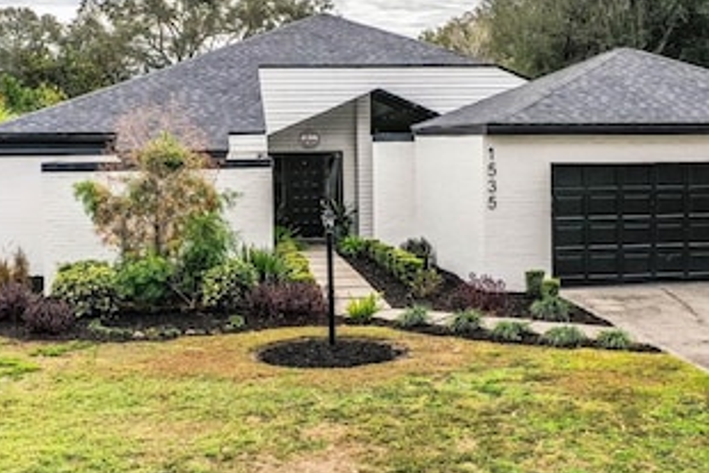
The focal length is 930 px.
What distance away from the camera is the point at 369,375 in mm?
9017

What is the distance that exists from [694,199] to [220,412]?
29.7 feet

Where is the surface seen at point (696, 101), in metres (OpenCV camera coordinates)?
(5.44, -2.14, 14.42)

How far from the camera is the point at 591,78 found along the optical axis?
50.3 feet

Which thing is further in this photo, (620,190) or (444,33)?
(444,33)

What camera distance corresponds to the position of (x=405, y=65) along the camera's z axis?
20.3 metres

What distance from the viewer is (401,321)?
11755 mm

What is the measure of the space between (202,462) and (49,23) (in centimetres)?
5594

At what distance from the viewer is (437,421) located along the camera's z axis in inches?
290

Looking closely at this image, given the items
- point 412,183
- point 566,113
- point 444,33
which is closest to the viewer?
point 566,113

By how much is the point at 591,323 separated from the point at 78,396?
6148mm

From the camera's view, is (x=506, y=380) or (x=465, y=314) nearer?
(x=506, y=380)

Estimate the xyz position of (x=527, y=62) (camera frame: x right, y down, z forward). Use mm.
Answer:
(6331, -6365, 33574)

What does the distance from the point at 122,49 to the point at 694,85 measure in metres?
35.8

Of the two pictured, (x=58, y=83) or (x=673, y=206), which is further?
(x=58, y=83)

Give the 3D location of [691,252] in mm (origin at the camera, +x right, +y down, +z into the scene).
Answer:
(5202, 248, 14087)

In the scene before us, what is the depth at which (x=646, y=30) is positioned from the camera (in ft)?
104

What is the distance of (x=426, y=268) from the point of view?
15606 mm

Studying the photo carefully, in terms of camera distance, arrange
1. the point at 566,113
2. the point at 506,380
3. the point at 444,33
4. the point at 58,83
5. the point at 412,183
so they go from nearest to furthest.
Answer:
the point at 506,380 → the point at 566,113 → the point at 412,183 → the point at 58,83 → the point at 444,33

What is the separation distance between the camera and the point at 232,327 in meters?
11.5

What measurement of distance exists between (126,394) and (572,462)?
409 centimetres

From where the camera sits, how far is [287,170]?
66.8ft

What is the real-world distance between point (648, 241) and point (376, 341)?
5.53 m
